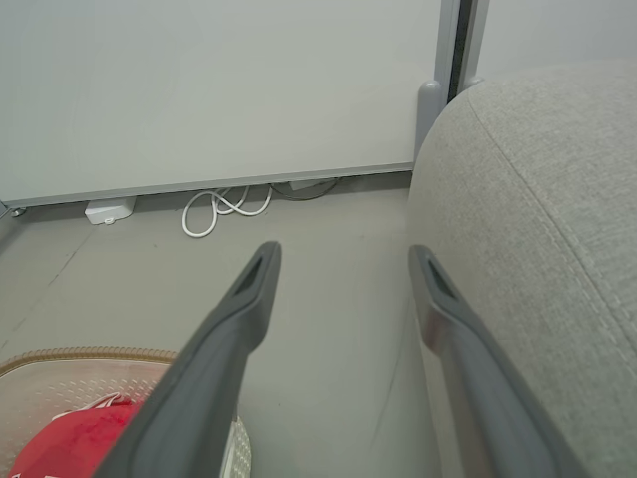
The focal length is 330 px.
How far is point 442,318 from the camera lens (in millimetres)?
73

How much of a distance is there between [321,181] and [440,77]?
1.079ft

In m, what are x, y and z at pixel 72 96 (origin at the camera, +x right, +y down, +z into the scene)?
(-0.428, -0.248, 0.587)

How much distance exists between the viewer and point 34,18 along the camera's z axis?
50.2cm

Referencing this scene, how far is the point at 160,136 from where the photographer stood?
63.5 centimetres

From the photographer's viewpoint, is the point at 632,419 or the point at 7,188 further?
the point at 7,188

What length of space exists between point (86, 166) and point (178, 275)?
302 mm

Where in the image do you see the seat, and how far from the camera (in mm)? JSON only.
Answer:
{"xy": [622, 198], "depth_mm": 136}

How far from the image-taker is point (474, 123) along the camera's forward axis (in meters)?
0.247

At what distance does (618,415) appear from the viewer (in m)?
0.098

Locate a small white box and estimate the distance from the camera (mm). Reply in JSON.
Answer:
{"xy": [109, 210], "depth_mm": 766}

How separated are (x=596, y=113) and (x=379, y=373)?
382 mm

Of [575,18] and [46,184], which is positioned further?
[46,184]

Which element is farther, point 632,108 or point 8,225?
point 8,225

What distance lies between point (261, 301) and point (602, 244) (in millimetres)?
146

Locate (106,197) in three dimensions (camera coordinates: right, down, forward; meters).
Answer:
(-0.461, -0.091, 0.741)

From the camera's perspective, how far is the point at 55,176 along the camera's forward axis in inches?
27.75

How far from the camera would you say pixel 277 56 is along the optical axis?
20.91 inches

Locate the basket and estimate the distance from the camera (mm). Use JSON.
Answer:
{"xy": [57, 378], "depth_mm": 372}

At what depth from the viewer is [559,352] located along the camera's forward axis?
0.407 feet

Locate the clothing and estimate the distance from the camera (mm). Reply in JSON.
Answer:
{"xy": [85, 438], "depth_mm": 330}

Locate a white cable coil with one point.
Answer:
(216, 205)
